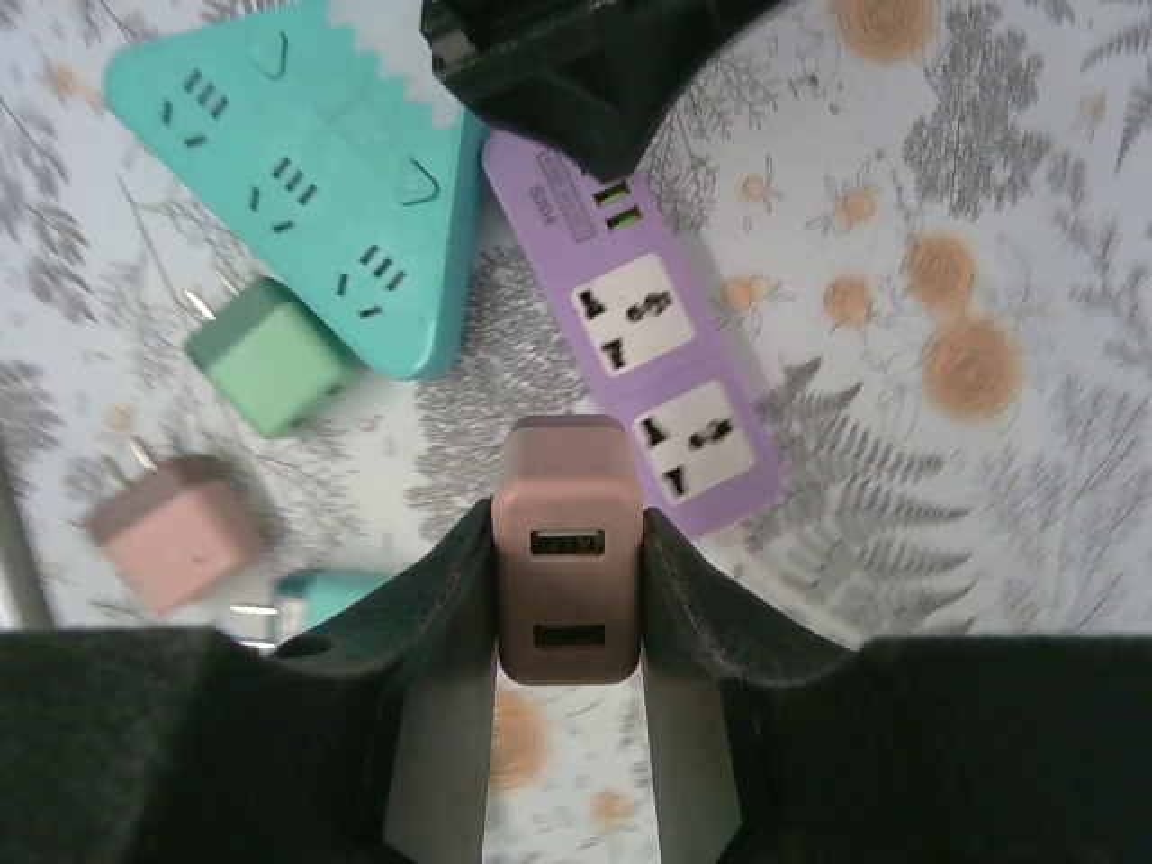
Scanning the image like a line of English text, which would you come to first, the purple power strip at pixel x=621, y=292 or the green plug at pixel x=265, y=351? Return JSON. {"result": "the green plug"}
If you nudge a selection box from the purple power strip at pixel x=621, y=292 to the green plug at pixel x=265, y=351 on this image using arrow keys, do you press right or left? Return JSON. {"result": "left"}
